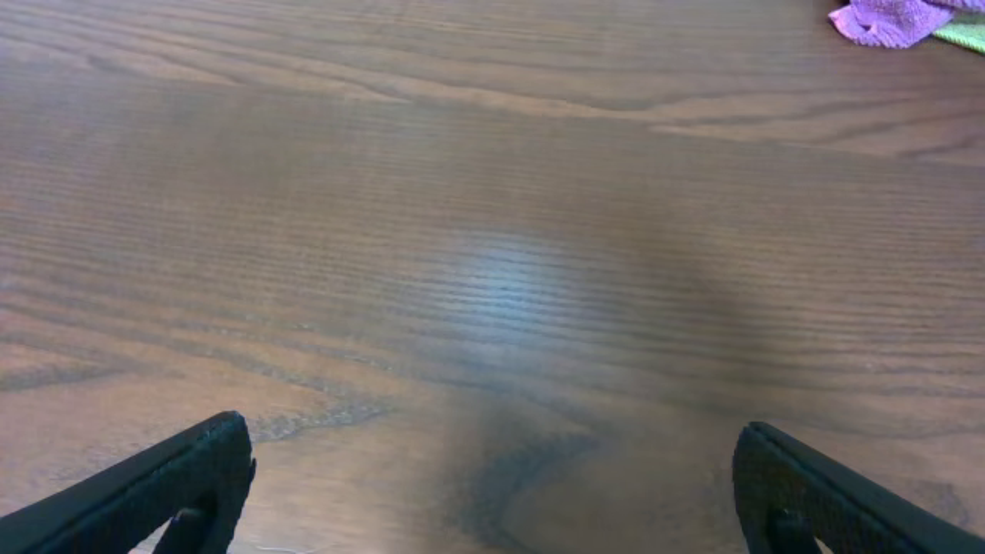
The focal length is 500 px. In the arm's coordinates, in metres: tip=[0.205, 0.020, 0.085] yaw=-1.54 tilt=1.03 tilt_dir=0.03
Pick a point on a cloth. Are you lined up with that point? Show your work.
Cloth: pixel (890, 23)
Where the gripper would land if lowered vertically: (486, 529)
Error right in the image ~ 0.267 m
Error up in the image ~ 0.303 m
Image right, in the arm's axes = (cos(yaw), sin(yaw)) = (cos(-1.54), sin(-1.54)) = (0.031, -1.000)
Image up, in the arm's axes = (-sin(yaw), cos(yaw)) = (1.000, 0.031)
Move = error right * image right + error up * image up = 0.267 * (0.031, -1.000) + 0.303 * (1.000, 0.031) = (0.311, -0.258) m
New position = tip + move = (0.205, 0.020) + (0.311, -0.258) = (0.516, -0.238) m
Distance to move = sqrt(0.311**2 + (-0.258)**2) = 0.404 m
Lined up (within 0.02 m)? 0.404 >= 0.02, so no
